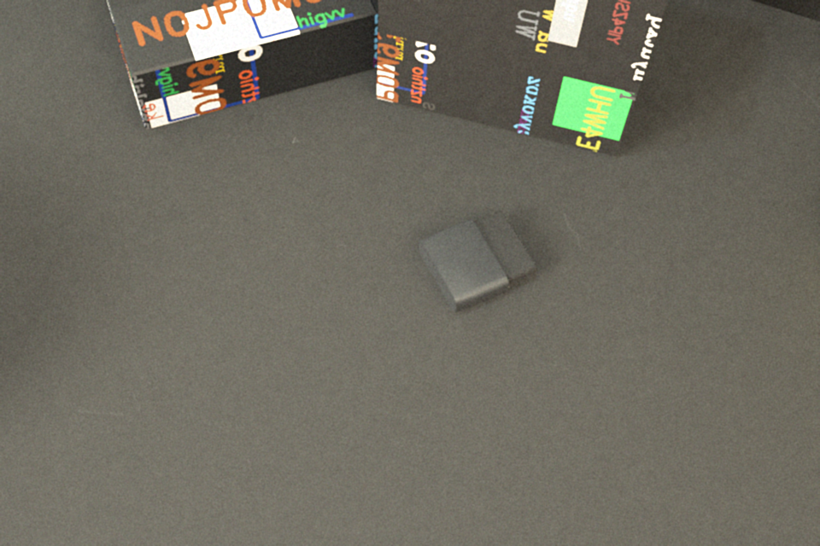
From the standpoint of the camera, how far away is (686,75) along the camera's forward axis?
1.372 feet

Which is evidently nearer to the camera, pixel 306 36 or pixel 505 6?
pixel 505 6

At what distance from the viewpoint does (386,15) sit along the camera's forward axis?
1.211 ft

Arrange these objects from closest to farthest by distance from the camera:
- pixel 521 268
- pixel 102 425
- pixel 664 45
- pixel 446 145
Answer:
pixel 102 425 < pixel 521 268 < pixel 446 145 < pixel 664 45

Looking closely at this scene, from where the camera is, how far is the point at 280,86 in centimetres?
40.4

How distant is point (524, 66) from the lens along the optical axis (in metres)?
0.372

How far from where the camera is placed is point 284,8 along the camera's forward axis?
388 mm

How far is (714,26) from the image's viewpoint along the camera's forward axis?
0.430m

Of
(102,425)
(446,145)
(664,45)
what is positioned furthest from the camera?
(664,45)

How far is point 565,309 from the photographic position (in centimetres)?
36.9

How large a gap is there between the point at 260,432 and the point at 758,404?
15.2cm

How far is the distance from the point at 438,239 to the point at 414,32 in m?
0.067

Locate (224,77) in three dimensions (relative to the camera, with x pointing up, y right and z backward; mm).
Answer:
(66, -63, -389)

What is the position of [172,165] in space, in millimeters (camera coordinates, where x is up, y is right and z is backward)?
(36, -80, -391)

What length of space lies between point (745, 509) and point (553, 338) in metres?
0.077

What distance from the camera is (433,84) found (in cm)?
39.2

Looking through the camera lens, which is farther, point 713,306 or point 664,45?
point 664,45

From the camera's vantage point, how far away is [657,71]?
1.374ft

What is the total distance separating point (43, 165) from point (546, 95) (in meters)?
0.170

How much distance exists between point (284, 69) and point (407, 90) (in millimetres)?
43

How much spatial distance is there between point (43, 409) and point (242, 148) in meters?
0.111

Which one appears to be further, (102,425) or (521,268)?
(521,268)

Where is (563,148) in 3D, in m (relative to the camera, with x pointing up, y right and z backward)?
(0.043, 0.053, -0.400)
